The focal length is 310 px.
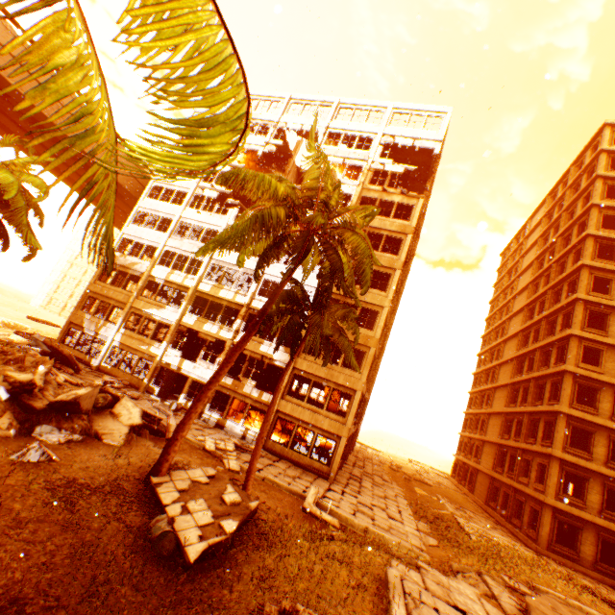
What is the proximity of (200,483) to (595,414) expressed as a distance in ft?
87.8

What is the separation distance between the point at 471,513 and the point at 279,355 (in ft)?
66.8

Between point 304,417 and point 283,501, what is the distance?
7.17 metres

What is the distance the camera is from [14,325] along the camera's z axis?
107 ft

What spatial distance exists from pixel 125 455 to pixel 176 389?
1905 cm

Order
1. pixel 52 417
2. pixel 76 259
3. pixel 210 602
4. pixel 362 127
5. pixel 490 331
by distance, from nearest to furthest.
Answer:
1. pixel 210 602
2. pixel 52 417
3. pixel 362 127
4. pixel 490 331
5. pixel 76 259

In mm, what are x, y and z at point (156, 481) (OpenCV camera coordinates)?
(-4607, 5309, 9359)

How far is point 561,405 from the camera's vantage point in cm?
2233

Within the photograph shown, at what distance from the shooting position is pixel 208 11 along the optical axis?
6.67 ft

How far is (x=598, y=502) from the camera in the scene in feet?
66.5

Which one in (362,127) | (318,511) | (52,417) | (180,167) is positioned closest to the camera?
(180,167)

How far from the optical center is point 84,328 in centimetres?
2609

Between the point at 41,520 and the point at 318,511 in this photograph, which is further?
the point at 318,511

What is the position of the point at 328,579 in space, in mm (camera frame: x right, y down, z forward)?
(487, 6420, 7246)

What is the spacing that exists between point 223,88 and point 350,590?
31.7 ft

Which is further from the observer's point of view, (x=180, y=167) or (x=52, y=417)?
(x=52, y=417)

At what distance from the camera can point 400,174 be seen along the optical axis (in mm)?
24969

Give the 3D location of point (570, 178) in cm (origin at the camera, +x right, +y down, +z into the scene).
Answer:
(2810, -1382, 3288)

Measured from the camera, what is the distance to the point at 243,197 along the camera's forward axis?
3328 centimetres

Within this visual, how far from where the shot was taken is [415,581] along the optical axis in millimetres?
8508

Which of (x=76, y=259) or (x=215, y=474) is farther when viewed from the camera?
(x=76, y=259)

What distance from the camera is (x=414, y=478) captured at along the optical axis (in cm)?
3062

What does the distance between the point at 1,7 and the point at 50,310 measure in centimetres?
8840
